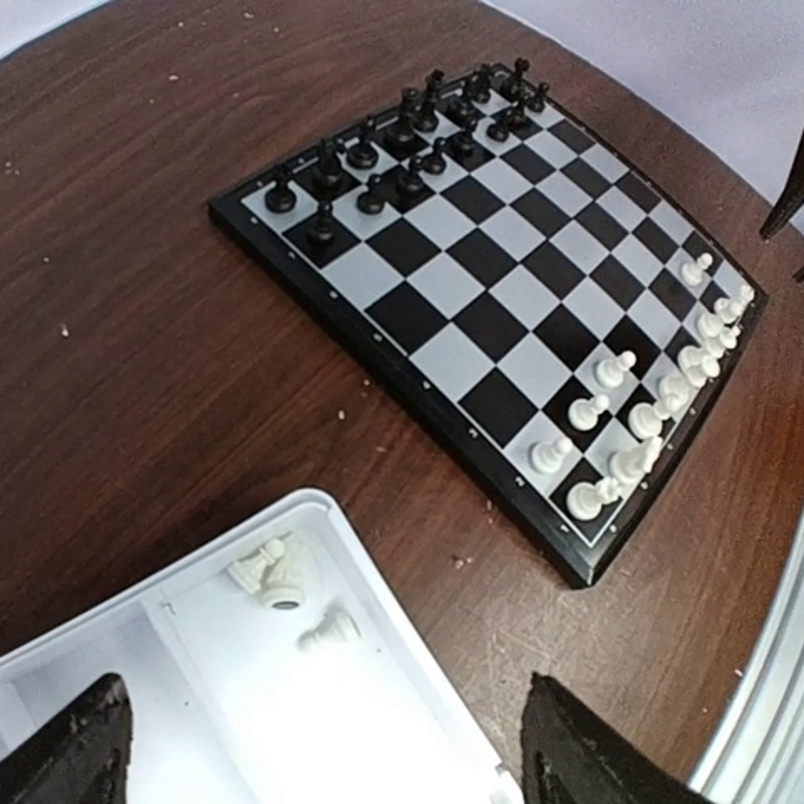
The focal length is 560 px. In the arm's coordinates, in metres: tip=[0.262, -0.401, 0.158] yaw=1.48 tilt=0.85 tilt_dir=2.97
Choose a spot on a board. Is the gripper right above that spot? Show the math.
Board: pixel (484, 292)
Spot straight below the gripper: (297, 678)
Gap right in the image ~ 0.094 m
Gap up in the image ~ 0.189 m
Image right, in the arm's axes = (cos(yaw), sin(yaw)) = (cos(1.48), sin(1.48)) = (0.091, 0.996)
Image up, in the arm's axes = (-sin(yaw), cos(yaw)) = (-0.996, 0.091)
Move = gap right * image right + gap up * image up = 0.094 * (0.091, 0.996) + 0.189 * (-0.996, 0.091) = (-0.180, 0.111) m
Target = tip + move = (0.262, -0.401) + (-0.180, 0.111) = (0.082, -0.290) m
Length of the move = sqrt((-0.180)**2 + 0.111**2) = 0.211 m
Lined up (within 0.02 m)? 0.211 >= 0.02, so no
